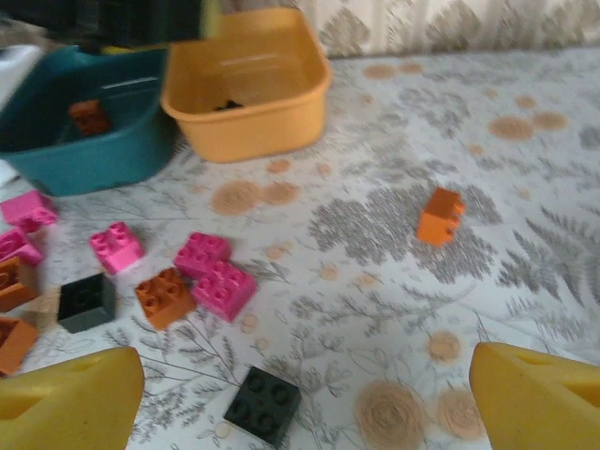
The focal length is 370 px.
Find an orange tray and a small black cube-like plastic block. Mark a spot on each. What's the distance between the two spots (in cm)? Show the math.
Orange tray: pixel (265, 63), depth ≈ 50.3 cm
Small black cube-like plastic block: pixel (265, 403), depth ≈ 20.1 cm
Difference across the image ≈ 32.3 cm
Depth difference = 50.3 - 20.1 = 30.2 cm
Distance = √(difference across the image² + depth difference²) = √(32.3² + 30.2²) = 44.2 cm
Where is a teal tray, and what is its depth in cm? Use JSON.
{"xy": [63, 163], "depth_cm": 32.3}
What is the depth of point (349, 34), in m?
0.49
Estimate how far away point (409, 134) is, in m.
0.38
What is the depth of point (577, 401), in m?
0.06
